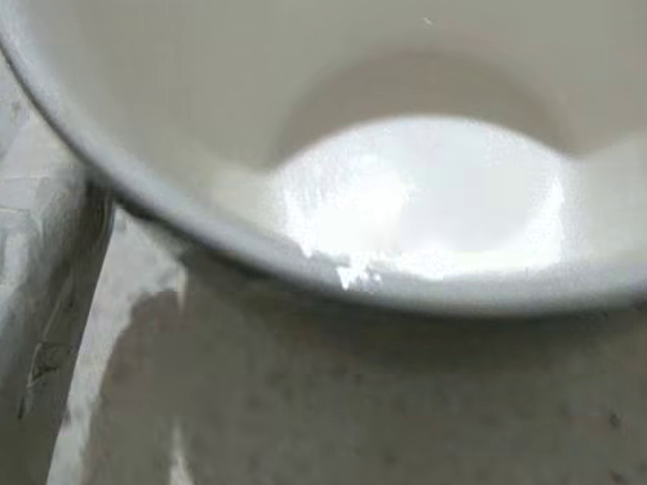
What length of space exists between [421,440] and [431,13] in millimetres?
72

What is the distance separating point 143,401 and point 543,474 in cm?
6.8

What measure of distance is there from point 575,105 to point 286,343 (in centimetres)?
6.3

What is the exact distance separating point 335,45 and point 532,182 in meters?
0.041

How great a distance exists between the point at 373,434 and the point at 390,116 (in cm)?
5.4

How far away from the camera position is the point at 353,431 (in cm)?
14.3

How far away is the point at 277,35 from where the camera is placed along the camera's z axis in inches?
5.14

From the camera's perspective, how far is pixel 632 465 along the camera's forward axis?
0.140 meters

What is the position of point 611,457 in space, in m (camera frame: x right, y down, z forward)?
(0.048, 0.036, 0.140)

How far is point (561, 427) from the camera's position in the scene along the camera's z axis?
0.465 ft

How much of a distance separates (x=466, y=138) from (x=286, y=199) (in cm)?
3.3

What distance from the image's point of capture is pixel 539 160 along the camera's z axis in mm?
140

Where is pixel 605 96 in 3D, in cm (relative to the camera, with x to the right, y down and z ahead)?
(4.5, -2.3, 12.9)

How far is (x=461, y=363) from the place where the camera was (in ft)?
0.476

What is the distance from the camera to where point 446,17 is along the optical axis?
0.453 feet

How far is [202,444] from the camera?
14.4 centimetres

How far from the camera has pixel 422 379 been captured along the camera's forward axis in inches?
5.68

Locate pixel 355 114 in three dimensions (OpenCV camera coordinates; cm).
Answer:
(0.6, -2.2, 14.4)
